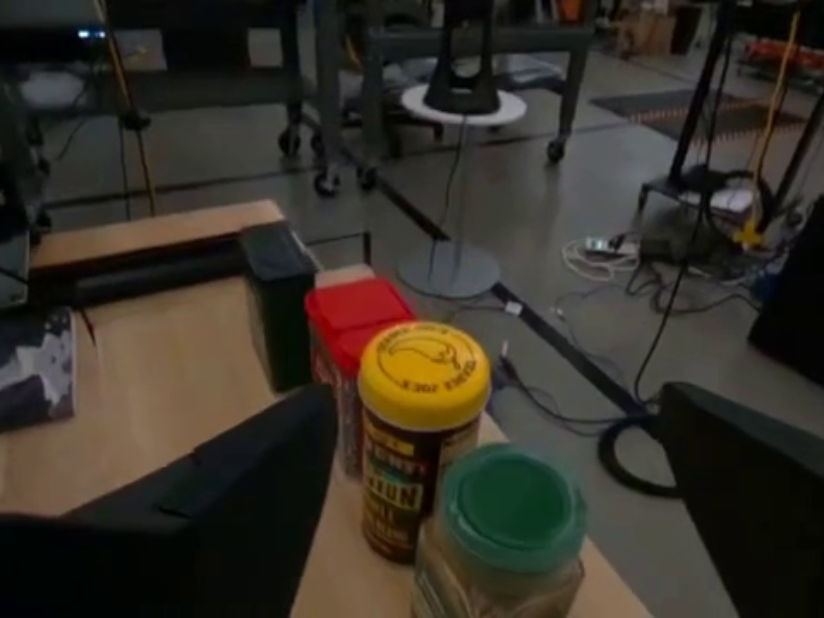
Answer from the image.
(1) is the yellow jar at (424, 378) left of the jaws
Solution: Yes
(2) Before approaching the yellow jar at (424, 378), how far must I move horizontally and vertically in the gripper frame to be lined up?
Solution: 1.9 cm left, 3.7 cm down
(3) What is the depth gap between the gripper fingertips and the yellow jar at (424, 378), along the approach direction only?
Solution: Roughly 8.3 cm
